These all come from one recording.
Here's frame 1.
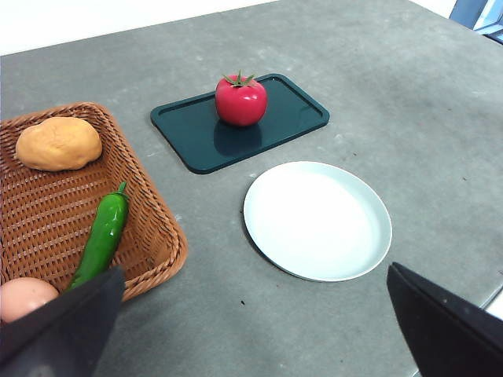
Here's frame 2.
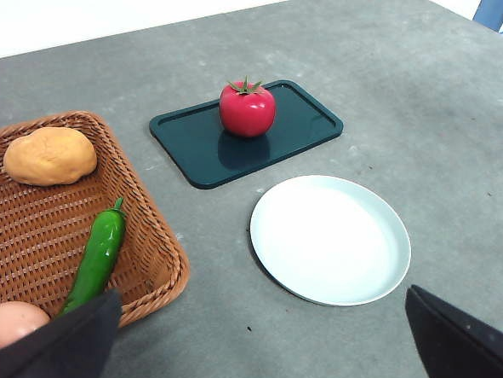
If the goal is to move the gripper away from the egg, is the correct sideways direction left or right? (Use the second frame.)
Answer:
right
